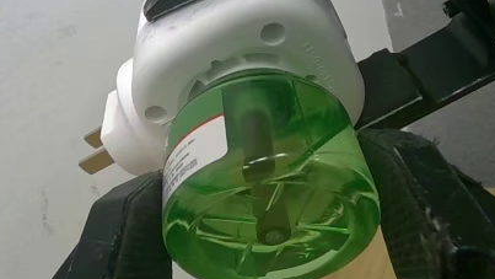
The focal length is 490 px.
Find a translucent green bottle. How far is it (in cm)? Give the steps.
Location: (270, 200)
Edges: (163, 180), (371, 180)
Apparent size = 371 - 163 = 208 px
Real size ≈ 3.8 cm
Depth = focal length · real size / apparent size = 490 · 3.8 / 208 = 9.0 cm
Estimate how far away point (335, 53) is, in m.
0.107
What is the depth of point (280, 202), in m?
0.088
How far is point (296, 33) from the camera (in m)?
0.101
